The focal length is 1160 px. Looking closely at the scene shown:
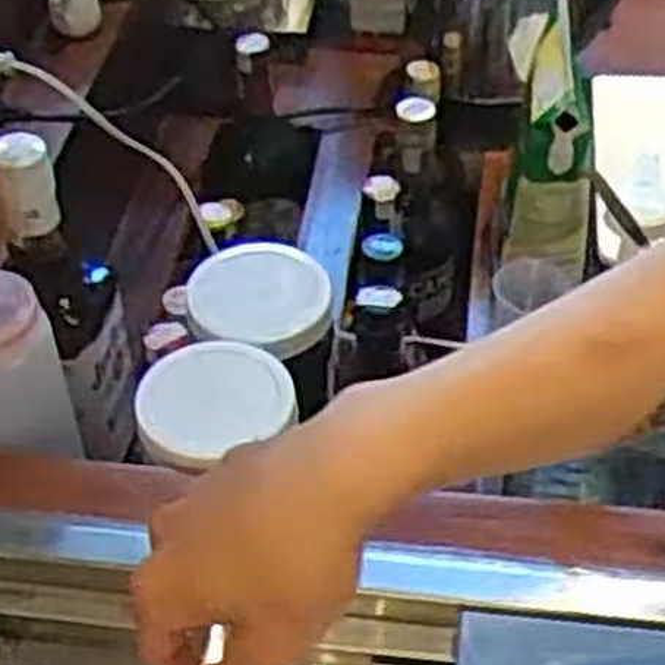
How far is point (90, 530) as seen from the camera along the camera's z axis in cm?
58.5

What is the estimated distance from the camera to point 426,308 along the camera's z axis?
1015 millimetres

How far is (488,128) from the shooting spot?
1059 millimetres

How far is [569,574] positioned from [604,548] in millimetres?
26

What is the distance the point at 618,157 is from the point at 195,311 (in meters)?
0.577

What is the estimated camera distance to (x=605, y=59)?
1.200 meters

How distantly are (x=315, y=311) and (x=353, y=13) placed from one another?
526 mm

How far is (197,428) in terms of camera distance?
627 millimetres

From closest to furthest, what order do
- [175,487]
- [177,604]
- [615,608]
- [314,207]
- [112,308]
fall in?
[177,604]
[615,608]
[175,487]
[112,308]
[314,207]

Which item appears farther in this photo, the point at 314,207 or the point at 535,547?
the point at 314,207

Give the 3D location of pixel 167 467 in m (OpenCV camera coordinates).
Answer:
(-0.090, 0.074, 0.627)

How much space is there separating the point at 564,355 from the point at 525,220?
0.505m

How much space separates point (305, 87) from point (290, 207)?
0.148 meters

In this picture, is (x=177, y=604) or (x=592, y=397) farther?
(x=177, y=604)

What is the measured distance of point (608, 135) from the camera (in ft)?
3.677

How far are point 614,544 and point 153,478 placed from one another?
9.65 inches

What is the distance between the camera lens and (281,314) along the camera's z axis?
699 millimetres

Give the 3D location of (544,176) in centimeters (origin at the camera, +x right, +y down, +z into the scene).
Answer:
(14.9, -10.9, 83.7)

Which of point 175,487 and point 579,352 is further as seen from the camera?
point 175,487

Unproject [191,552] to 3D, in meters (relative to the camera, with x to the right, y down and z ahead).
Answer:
(-0.050, 0.078, 0.407)

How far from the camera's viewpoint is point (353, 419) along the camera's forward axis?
15.39 inches

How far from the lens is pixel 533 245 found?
0.870 m

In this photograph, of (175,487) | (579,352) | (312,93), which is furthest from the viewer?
(312,93)
